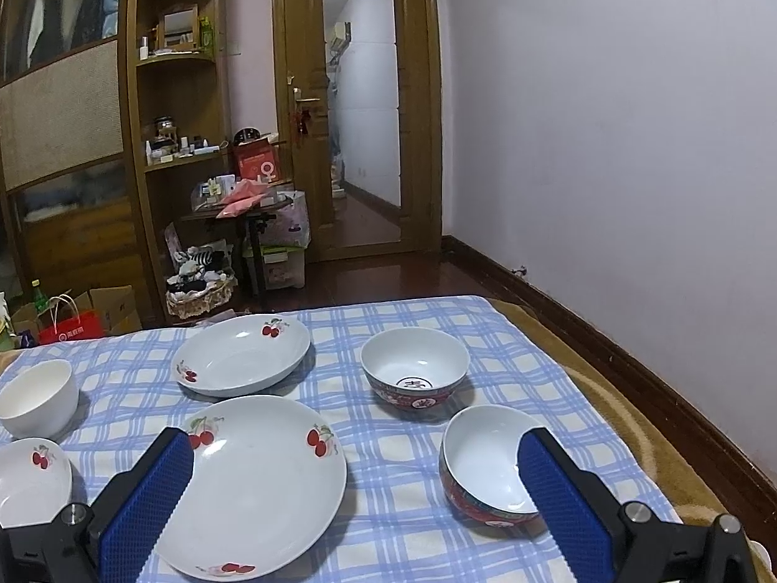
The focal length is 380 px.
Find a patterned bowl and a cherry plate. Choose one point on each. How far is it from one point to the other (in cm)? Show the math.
Patterned bowl: at (414, 369), depth ≈ 43.0 cm
Cherry plate: at (265, 489), depth ≈ 29.9 cm
Difference across the image ≈ 16.9 cm
Depth difference = 43.0 − 29.9 = 13.1 cm
Straight-line distance = √(difference across the image² + depth difference²) = √(16.9² + 13.1²) = 21.4 cm
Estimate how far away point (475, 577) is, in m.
0.213
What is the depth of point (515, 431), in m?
0.306
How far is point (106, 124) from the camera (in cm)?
109.0
